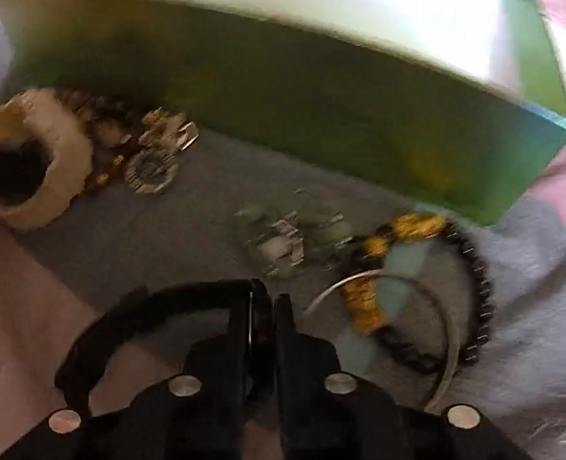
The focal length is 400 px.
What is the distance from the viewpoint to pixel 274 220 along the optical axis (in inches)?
6.43

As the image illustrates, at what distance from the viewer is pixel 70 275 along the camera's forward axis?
0.144m

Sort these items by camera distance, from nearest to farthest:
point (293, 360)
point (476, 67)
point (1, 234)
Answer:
point (293, 360)
point (1, 234)
point (476, 67)

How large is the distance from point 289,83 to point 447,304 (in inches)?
4.20

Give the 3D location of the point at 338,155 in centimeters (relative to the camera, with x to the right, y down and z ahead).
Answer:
(2.3, -3.1, 16.5)

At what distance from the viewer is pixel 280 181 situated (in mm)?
172

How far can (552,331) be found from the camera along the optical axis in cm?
14.4

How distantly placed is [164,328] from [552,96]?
0.177 m

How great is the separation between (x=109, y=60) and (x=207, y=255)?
0.099 meters

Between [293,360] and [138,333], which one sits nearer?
[293,360]

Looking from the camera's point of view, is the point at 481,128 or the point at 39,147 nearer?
the point at 481,128

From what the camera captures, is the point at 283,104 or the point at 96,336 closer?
the point at 96,336

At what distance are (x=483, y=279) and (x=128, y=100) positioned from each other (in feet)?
0.603

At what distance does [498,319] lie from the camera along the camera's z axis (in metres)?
0.149

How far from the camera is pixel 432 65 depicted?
112mm

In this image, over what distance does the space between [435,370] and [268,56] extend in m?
0.131

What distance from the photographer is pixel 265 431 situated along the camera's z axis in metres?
0.125

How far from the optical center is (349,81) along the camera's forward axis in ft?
0.425

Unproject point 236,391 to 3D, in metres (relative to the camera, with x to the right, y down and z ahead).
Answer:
(-0.009, 0.032, 0.075)

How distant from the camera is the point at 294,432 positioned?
0.214 feet

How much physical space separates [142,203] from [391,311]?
0.111 meters

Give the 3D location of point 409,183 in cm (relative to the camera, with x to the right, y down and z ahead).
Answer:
(5.4, -1.9, 16.4)

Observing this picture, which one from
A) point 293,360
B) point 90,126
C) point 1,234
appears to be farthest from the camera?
point 90,126
